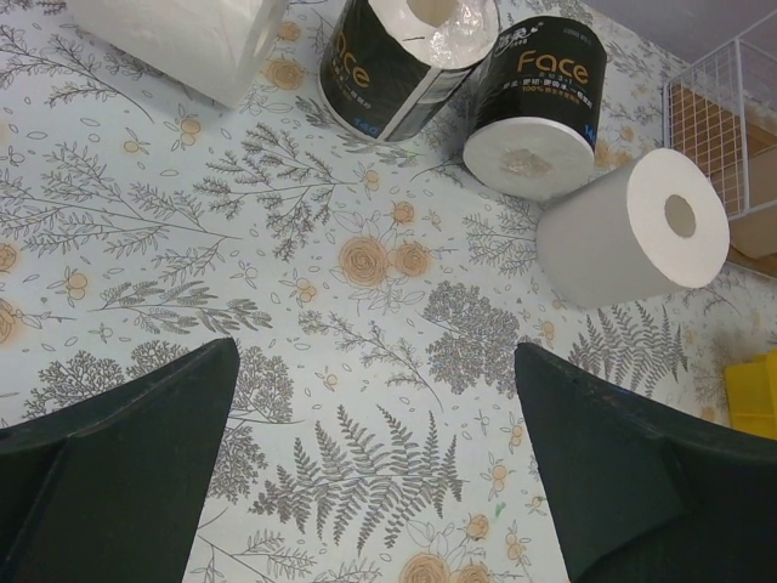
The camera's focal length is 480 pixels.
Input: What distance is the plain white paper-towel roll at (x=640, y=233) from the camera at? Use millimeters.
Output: Around 340 millimeters.
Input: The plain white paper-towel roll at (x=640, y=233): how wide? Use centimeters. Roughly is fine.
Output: 10 centimeters
